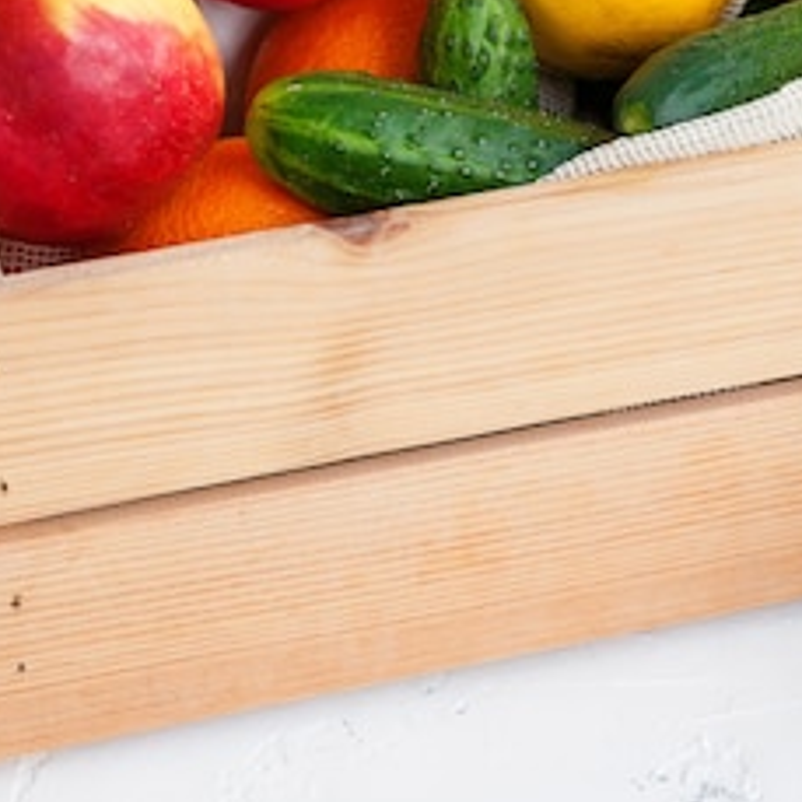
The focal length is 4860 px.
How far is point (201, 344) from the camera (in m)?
1.166
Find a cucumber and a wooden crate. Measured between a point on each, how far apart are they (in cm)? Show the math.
Cucumber: pixel (401, 141), depth ≈ 118.0 cm
Wooden crate: pixel (436, 418), depth ≈ 119.6 cm
Difference across the image ≈ 6.9 cm
Depth difference = 119.6 − 118.0 = 1.6 cm
Total distance = √(difference across the image² + depth difference²) = √(6.9² + 1.6²) = 7.1 cm
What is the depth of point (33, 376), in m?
1.156
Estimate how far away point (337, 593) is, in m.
1.213
